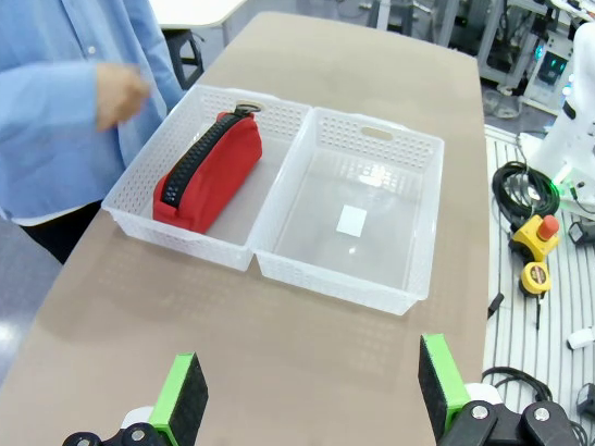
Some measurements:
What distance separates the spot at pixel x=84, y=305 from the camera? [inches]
The camera is 18.8 inches from the spot at pixel x=84, y=305.
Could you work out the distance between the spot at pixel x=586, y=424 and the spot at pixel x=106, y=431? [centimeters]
Roughly 76.5 centimeters in a straight line.
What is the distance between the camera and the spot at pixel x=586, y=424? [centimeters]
50.1 centimeters.
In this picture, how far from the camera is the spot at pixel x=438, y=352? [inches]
4.6 inches or so.
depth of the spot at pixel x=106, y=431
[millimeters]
About 384 millimeters.
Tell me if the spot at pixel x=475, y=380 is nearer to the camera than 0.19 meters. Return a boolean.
false
